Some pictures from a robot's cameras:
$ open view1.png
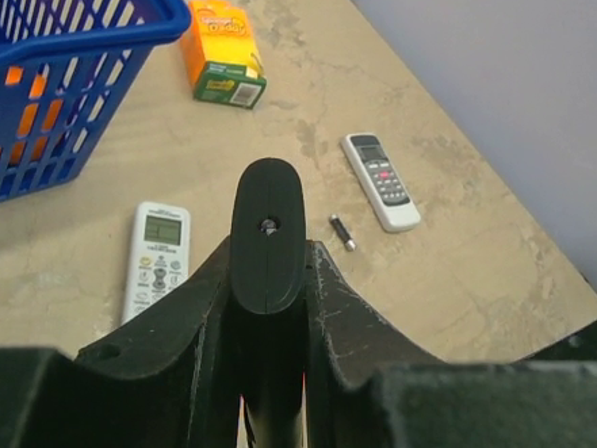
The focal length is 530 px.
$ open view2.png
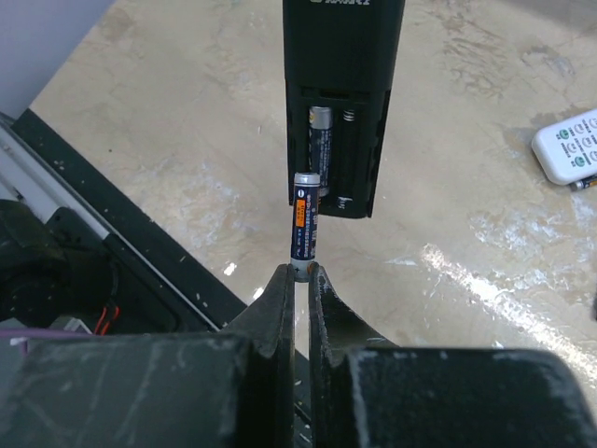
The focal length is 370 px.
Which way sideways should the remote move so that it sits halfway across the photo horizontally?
left

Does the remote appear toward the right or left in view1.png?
right

